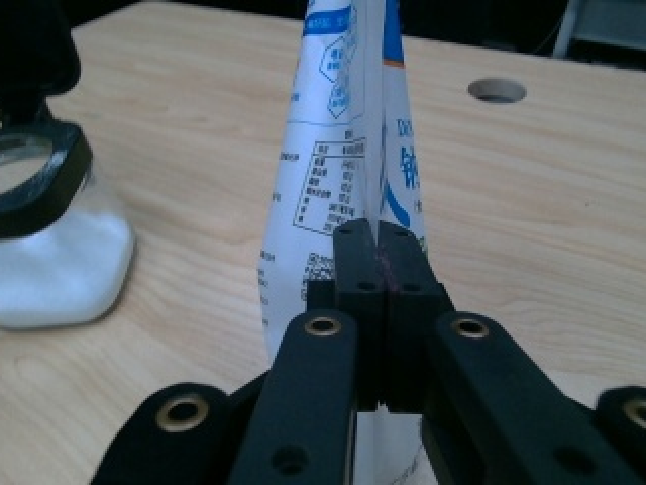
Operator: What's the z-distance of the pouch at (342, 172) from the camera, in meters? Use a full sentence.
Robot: From where the picture was taken, the pouch at (342, 172) is about 0.132 metres away.
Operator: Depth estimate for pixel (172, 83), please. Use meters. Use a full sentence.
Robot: The distance between the camera and pixel (172, 83) comes out to 0.442 metres.
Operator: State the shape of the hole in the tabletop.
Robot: The hole in the tabletop is round.
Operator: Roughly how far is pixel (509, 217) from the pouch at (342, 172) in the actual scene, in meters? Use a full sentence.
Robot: The straight-line distance between pixel (509, 217) and the pouch at (342, 172) is 0.176 metres.
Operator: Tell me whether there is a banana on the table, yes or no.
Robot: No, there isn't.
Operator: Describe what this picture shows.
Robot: A black gripper holds a white and blue printed packet above a light wood table, with a black-lidded clear container of white material to the left.
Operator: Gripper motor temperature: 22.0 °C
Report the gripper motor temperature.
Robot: The gripper motor temperature is 22.0 °C.
